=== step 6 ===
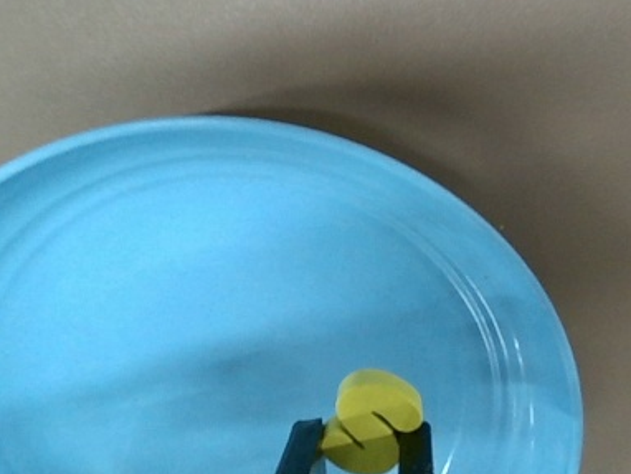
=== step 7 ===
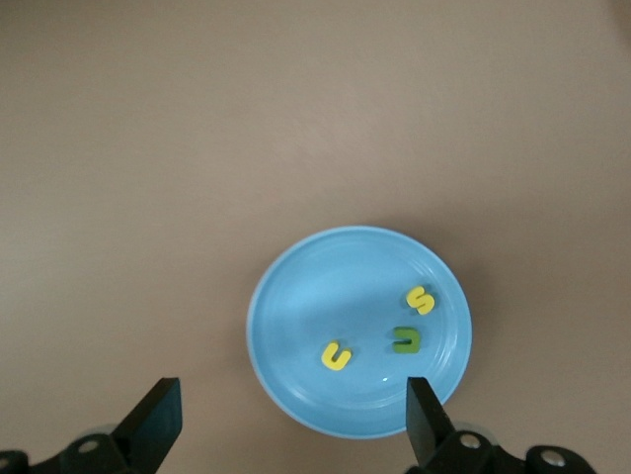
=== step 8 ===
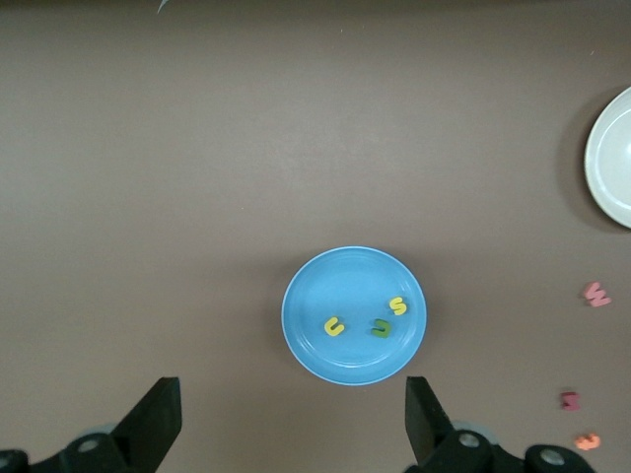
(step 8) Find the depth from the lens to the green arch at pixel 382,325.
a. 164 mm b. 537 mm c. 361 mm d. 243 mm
b
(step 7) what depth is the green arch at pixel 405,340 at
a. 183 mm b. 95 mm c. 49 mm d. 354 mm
d
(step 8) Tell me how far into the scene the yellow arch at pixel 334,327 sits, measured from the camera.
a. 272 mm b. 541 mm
b
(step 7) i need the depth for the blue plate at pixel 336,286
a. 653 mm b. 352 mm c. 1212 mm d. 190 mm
b
